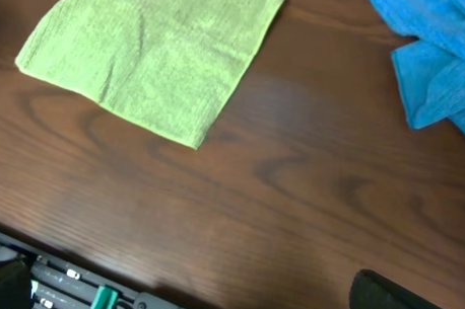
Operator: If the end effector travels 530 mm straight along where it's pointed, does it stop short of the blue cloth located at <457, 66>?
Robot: no
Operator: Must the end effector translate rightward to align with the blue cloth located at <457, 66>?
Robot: yes
